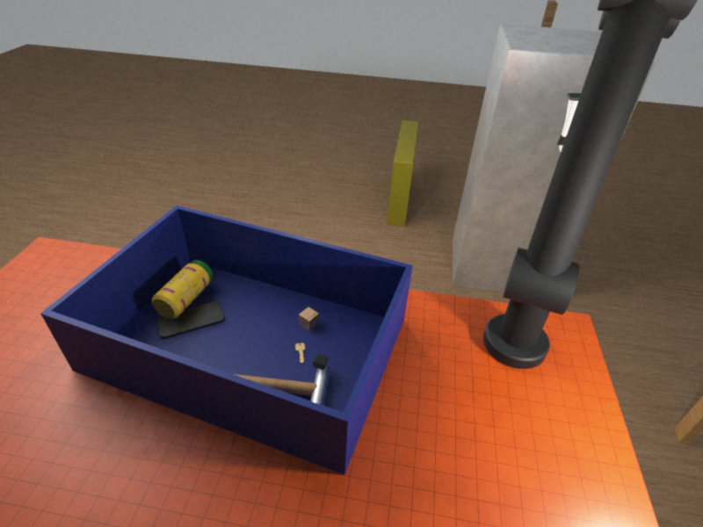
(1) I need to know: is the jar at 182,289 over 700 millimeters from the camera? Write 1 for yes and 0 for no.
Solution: 1
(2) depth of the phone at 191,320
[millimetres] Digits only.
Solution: 1053
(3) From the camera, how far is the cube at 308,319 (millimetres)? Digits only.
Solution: 1036
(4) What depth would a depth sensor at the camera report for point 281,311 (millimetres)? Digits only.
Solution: 1097
